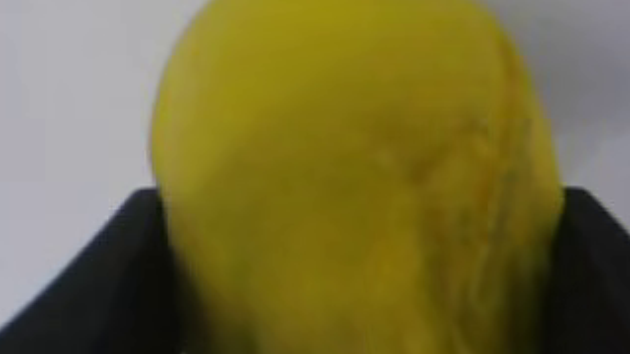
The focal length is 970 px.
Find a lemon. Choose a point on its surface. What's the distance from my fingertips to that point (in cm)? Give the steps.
Where the fingertips would meet: at (356, 254), depth ~ 12.1 cm
Lemon: at (354, 165), depth ~ 10.0 cm
Forward = object depth - fingertip depth = 10.0 - 12.1 = -2.1 cm
Right of the fingertips ~ 0.0 cm
Down from the fingertips ~ -1.4 cm
Total distance = sqrt(forward**2 + right**2 + down**2) = sqrt((-2.1)**2 + 0.0**2 + (-1.4)**2) = 2.5 cm
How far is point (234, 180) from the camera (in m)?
0.101
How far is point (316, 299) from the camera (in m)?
0.099
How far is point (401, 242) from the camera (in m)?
0.100
